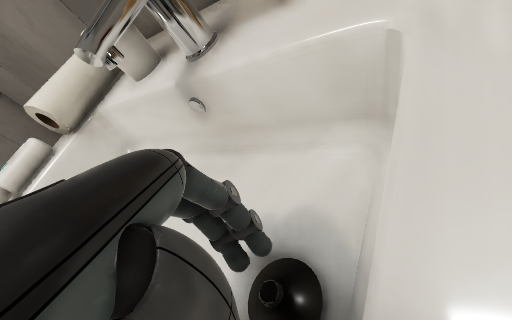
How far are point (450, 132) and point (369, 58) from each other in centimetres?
11.4

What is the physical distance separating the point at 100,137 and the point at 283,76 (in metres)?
0.371

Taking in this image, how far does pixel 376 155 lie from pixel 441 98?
0.112 metres

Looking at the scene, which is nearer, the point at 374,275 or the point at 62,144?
the point at 374,275

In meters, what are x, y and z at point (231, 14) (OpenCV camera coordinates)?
(-0.033, -0.195, 0.378)

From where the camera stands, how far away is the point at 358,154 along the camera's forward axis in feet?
0.822

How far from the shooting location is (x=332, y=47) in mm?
222

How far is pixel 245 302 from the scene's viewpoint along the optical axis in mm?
227

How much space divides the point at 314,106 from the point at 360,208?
10.5 cm

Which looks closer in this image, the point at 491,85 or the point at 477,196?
the point at 477,196

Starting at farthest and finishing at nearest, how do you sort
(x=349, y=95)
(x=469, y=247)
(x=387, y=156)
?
1. (x=349, y=95)
2. (x=387, y=156)
3. (x=469, y=247)

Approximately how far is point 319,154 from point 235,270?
0.442ft

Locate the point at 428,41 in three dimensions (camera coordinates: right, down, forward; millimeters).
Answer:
(95, -65, 156)

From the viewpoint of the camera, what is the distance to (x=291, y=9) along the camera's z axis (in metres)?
0.281

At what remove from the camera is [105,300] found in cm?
6.7

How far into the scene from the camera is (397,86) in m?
0.206

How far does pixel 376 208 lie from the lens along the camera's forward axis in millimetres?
205

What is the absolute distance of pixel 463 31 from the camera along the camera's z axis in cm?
14.6

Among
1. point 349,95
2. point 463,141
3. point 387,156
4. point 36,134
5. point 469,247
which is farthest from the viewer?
point 36,134

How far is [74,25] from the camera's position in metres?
0.647

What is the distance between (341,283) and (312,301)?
0.024 metres

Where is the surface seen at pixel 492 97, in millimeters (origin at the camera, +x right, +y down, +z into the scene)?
(99, -26, 118)

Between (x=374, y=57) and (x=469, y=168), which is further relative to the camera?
(x=374, y=57)
